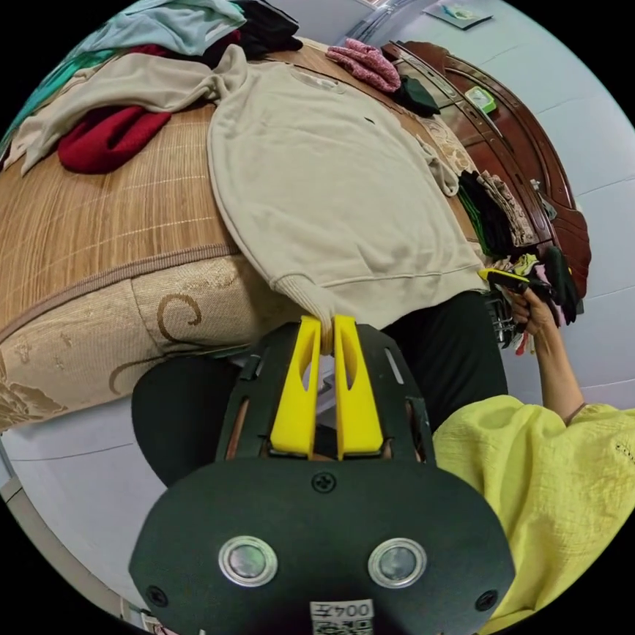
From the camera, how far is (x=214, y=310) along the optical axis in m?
0.255

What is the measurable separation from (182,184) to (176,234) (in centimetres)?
9.0

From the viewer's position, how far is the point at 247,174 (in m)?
0.267

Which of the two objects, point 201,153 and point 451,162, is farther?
point 451,162

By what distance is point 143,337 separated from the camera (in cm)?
21.4

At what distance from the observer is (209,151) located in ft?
0.797

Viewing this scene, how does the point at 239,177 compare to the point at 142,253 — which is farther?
the point at 239,177

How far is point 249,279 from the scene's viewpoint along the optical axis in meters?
0.267

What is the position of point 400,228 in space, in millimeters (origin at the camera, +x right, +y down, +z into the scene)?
(182, -199, 412)

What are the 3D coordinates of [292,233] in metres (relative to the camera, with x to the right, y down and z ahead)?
(-0.037, -0.124, 0.289)

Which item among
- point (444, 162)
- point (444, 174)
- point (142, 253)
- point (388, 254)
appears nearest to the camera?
point (142, 253)

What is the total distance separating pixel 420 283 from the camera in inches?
16.17

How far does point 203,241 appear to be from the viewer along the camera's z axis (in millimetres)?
236

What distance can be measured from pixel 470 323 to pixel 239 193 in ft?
1.895

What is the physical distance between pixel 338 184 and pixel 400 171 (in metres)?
0.283

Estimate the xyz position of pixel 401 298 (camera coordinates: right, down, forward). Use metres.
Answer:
(0.162, -0.037, 0.378)

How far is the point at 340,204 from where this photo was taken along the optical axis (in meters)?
0.344

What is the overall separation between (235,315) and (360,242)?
0.242m

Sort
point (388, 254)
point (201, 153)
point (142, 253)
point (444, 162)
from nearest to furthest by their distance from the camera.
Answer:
point (142, 253)
point (201, 153)
point (388, 254)
point (444, 162)

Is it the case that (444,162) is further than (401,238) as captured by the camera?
Yes

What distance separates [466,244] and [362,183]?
0.447 metres

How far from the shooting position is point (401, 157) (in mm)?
505

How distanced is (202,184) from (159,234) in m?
0.103
